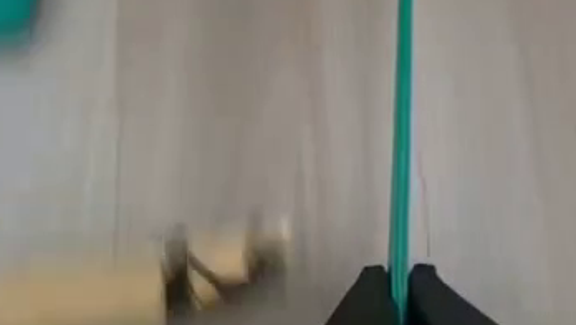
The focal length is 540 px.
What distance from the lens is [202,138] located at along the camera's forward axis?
115 millimetres

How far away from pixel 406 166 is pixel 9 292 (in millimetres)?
82

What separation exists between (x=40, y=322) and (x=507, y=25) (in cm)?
11.5

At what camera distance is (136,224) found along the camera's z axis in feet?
0.363

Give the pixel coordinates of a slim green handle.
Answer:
[401,227]

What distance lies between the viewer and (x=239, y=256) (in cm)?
10.7

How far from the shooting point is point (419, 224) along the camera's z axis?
10.9 centimetres

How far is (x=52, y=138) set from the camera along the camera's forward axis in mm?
115

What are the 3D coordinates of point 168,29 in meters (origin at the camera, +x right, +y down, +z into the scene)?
(-0.025, -0.028, 0.120)

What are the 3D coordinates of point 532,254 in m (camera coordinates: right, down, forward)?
(0.051, 0.019, 0.107)

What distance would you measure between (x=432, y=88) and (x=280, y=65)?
3.3cm

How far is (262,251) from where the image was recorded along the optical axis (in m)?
0.109

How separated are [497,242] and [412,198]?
0.066 feet

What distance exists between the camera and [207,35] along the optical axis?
0.120 metres

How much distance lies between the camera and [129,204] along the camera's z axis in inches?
4.39
